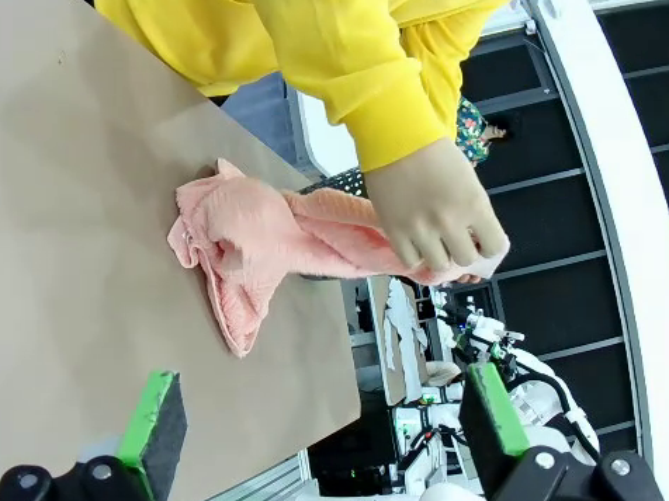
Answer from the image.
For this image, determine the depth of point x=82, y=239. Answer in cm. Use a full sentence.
The z-distance from the camera to point x=82, y=239 is 46 centimetres.
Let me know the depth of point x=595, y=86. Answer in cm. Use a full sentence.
Judging by eye, point x=595, y=86 is 373 centimetres from the camera.
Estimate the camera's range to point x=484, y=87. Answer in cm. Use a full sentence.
Along the camera's viewing axis, point x=484, y=87 is 433 centimetres out.
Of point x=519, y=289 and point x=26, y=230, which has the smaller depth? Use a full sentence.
Looking at point x=519, y=289 and point x=26, y=230, the camera sits closer to point x=26, y=230.
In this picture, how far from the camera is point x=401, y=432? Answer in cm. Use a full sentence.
The z-distance from the camera to point x=401, y=432 is 205 centimetres.
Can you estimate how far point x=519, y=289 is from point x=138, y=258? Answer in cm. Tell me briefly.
Straight-line distance, point x=138, y=258 to point x=519, y=289: 409 centimetres.
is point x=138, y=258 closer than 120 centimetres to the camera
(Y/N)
Y
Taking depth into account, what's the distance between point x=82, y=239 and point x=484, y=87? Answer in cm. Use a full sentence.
The estimated distance from point x=484, y=87 to point x=82, y=239 is 443 centimetres.
